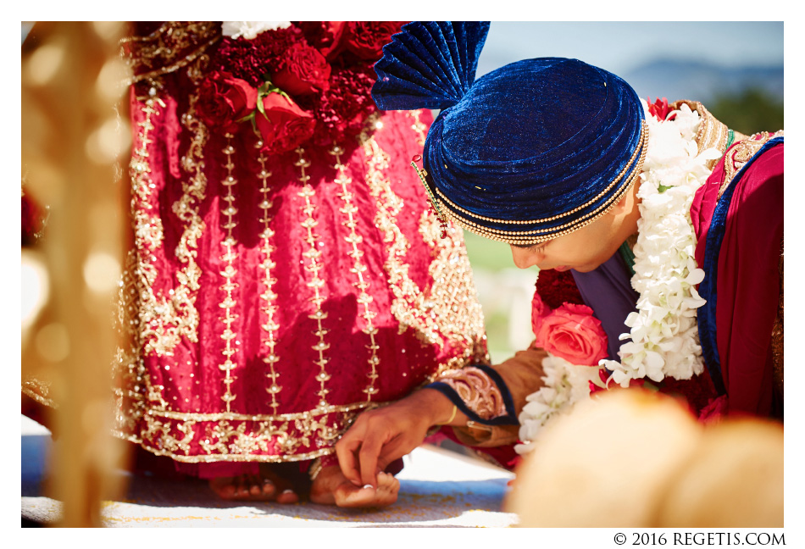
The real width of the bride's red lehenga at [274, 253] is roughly 0.53 m.
